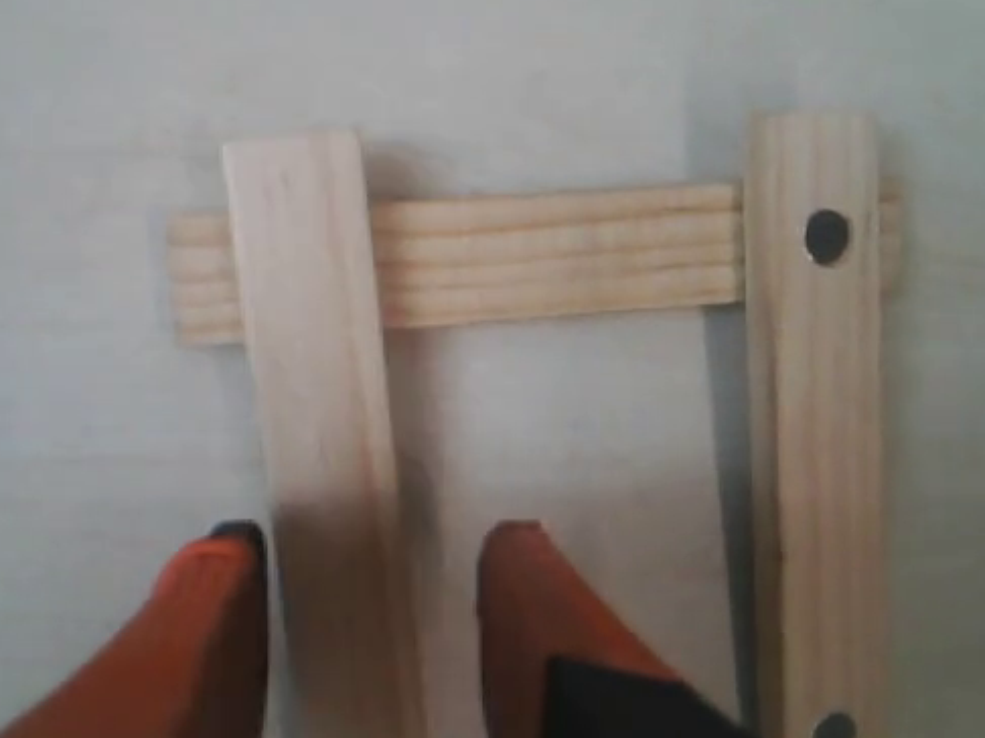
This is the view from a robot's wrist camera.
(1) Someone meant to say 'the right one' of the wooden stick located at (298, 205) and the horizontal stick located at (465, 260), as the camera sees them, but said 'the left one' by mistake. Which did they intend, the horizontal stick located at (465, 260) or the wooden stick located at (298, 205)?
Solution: The horizontal stick.
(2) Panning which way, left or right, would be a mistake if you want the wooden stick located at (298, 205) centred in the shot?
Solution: Right.
